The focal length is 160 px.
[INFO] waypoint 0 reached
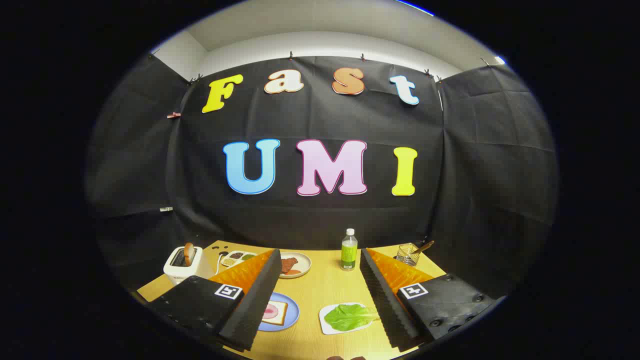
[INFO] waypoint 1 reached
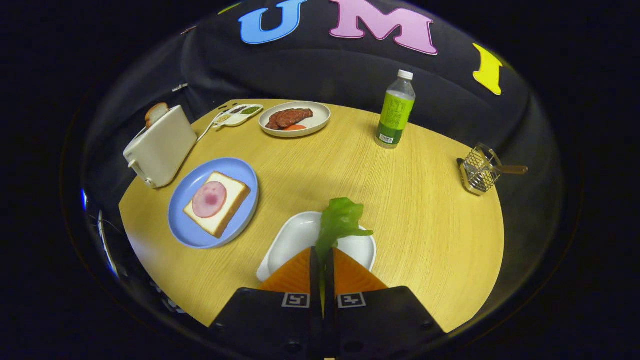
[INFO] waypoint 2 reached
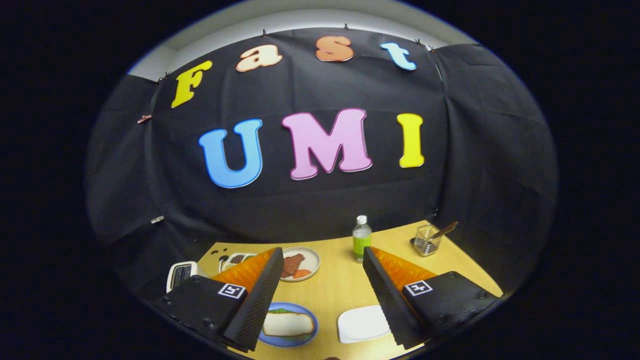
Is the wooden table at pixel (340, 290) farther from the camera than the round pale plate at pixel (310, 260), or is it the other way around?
the round pale plate
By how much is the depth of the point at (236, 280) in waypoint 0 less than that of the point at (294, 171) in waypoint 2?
0.611m
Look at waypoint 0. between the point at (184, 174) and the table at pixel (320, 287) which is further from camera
the point at (184, 174)
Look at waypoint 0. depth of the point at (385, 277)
~0.088m
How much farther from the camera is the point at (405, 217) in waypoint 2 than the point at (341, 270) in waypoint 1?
0.729m
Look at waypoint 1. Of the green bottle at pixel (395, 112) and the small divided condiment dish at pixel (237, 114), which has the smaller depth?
the green bottle
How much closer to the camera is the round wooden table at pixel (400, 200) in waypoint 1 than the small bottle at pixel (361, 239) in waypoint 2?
0.220m
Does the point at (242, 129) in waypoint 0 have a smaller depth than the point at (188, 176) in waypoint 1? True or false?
false
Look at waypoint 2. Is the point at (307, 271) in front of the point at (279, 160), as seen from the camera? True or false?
true
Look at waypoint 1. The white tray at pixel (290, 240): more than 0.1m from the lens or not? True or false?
true
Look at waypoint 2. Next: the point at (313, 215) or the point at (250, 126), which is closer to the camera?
the point at (250, 126)
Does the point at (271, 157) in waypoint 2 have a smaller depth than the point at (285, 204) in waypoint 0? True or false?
true
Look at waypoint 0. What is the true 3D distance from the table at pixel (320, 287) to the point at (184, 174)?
~1.106m
